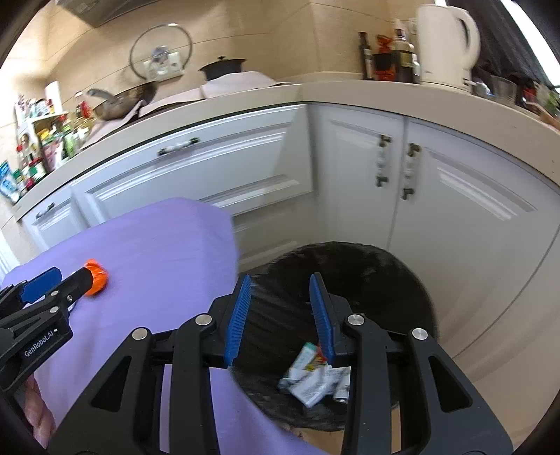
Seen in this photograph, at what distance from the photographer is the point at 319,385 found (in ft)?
0.73

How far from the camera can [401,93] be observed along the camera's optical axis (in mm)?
283

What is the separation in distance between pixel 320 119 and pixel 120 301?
66.5 centimetres

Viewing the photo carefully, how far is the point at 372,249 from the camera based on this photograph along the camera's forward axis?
313 mm

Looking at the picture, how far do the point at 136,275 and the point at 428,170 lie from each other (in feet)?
1.64

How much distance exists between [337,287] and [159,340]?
1.109 feet

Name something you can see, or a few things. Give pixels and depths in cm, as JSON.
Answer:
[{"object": "bin", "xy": [412, 279], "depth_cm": 25.4}]

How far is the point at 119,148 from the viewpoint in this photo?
0.47 m

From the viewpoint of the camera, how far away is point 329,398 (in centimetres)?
21.7

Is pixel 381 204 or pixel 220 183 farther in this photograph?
pixel 220 183

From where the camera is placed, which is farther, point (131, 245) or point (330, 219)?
point (330, 219)

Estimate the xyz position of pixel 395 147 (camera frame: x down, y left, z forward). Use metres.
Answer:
(-0.161, -0.237, 0.381)

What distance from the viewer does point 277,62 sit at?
2.936ft

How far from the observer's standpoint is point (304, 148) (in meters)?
0.67

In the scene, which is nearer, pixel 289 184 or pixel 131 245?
pixel 131 245

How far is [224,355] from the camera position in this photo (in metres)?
0.06

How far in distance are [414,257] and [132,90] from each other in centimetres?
103.1

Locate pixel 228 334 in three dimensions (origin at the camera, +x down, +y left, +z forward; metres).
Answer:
(0.041, 0.020, 0.072)
